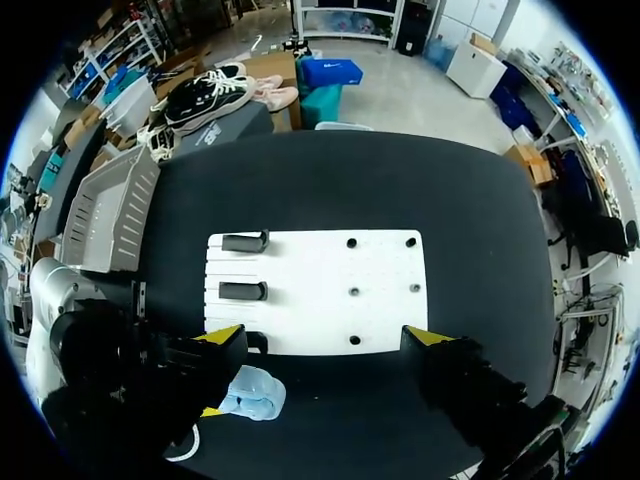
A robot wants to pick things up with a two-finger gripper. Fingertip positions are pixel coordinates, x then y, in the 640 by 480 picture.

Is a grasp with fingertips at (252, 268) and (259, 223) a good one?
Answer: Yes

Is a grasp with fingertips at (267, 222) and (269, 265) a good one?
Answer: Yes

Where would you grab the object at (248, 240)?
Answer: [[248, 261], [250, 230]]

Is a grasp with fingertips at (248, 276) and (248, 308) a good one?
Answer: Yes

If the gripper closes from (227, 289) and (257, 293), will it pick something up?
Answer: No

